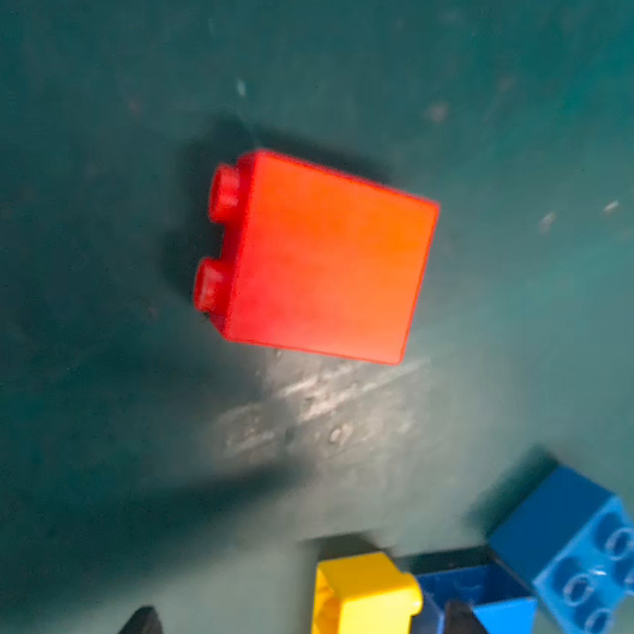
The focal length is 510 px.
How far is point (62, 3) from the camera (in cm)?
8.4
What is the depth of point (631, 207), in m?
0.136
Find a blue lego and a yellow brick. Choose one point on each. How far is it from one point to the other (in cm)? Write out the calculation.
Blue lego: pixel (568, 541), depth ≈ 13.5 cm
Yellow brick: pixel (367, 595), depth ≈ 12.0 cm
Difference in the image plane ≈ 5.6 cm
Depth difference = 13.5 - 12.0 = 1.5 cm
Total distance = sqrt(difference in the image plane^2 + depth difference^2) = sqrt(5.6^2 + 1.5^2) = 5.8 cm
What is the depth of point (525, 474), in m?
0.147
